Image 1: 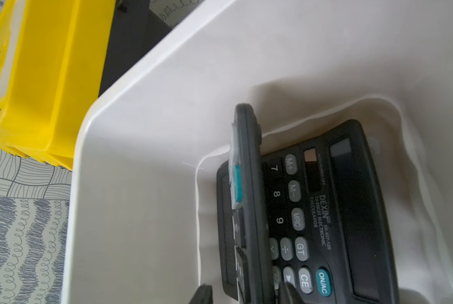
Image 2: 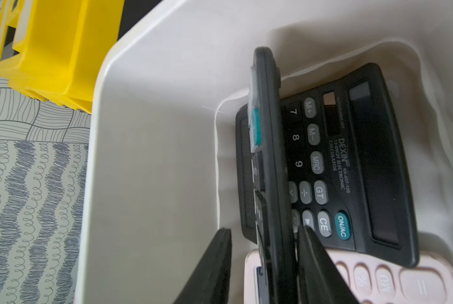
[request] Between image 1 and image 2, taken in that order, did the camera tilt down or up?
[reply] Down
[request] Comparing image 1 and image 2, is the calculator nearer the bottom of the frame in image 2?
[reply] No
